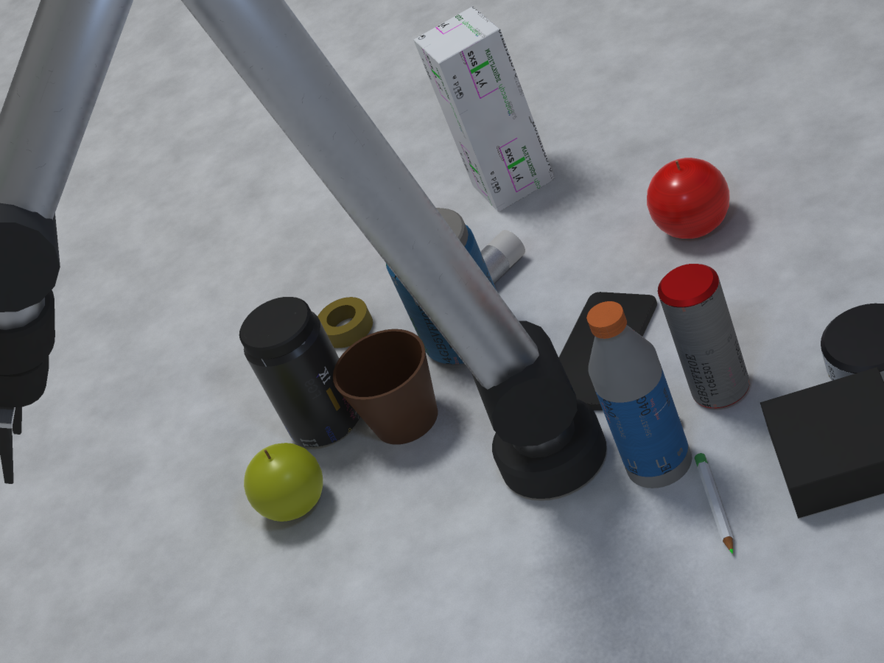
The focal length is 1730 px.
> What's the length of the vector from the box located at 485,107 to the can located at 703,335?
0.42m.
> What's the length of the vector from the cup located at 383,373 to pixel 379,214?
0.37m.
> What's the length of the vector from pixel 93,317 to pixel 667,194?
0.69m.
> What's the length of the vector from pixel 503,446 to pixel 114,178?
0.82m.
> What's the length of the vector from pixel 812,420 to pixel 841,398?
0.03m.
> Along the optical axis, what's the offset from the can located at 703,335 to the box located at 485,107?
0.30m.
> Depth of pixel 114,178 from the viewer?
2.16m.
